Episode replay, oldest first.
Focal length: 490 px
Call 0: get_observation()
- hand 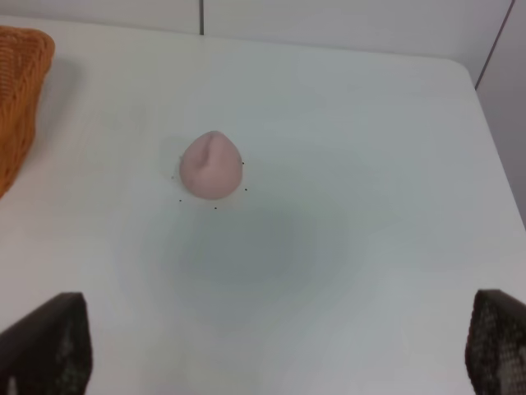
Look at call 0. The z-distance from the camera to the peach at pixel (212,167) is 461 millimetres.
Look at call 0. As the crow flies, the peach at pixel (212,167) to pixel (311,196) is 103 millimetres.
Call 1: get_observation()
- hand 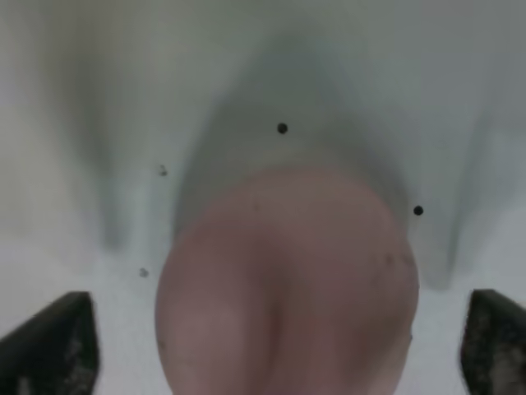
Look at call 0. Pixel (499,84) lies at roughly 682 millimetres from the camera.
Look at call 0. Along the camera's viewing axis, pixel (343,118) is 565 millimetres out.
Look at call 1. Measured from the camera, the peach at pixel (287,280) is 105 millimetres away.
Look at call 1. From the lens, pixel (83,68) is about 120 millimetres away.
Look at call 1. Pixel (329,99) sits 118 millimetres from the camera.
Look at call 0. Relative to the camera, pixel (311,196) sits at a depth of 487 millimetres.
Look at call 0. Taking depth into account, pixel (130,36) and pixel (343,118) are 319 millimetres apart.
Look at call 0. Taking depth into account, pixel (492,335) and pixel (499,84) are 667 millimetres apart.
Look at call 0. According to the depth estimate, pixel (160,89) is 599 millimetres from the camera.
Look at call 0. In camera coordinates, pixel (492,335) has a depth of 105 millimetres.
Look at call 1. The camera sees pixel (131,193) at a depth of 130 millimetres.
